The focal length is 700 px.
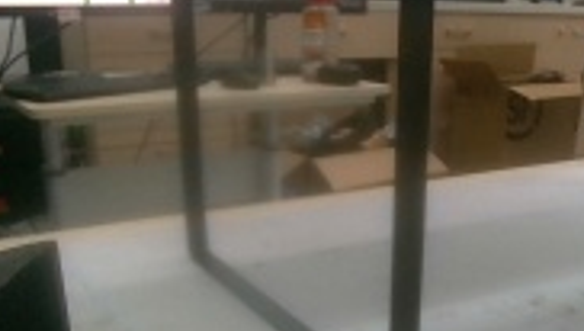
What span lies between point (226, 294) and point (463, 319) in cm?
11.8

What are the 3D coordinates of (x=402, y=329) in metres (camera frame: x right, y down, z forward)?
(0.037, 0.055, 0.229)

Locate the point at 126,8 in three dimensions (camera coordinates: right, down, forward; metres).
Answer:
(-0.378, -0.357, 1.680)

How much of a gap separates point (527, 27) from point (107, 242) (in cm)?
158.2

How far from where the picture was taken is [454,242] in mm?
426

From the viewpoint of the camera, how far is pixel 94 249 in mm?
418

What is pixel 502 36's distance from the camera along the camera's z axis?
178.1cm

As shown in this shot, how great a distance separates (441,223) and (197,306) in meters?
0.196

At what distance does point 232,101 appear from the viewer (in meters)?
0.365

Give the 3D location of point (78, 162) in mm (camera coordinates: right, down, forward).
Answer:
(-516, -4, 1736)

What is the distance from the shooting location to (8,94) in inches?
55.97

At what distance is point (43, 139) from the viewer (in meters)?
1.710

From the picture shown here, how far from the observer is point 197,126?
15.35 inches

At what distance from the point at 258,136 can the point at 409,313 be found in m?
0.170

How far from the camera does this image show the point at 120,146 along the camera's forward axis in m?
1.785

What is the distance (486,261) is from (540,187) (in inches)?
7.59

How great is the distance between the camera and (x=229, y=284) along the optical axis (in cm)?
35.9
